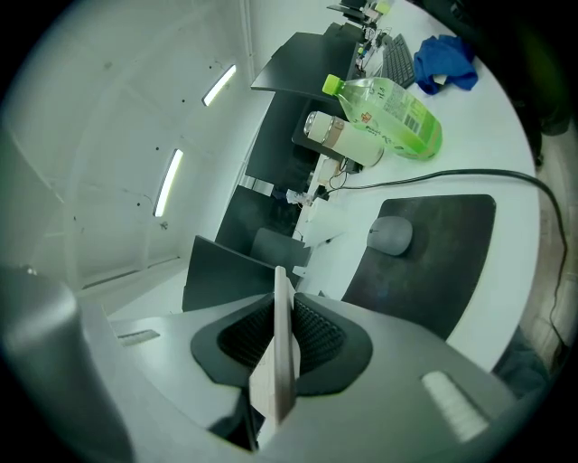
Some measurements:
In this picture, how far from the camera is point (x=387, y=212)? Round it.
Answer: 22 cm, roughly.
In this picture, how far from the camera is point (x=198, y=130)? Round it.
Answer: 217 cm, roughly.
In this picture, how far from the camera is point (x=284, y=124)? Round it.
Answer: 62 cm, roughly.
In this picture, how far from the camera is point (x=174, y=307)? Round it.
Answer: 163 cm, roughly.
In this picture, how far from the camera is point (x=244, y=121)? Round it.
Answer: 252 cm, roughly.
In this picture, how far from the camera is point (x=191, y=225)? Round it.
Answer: 294 cm, roughly.
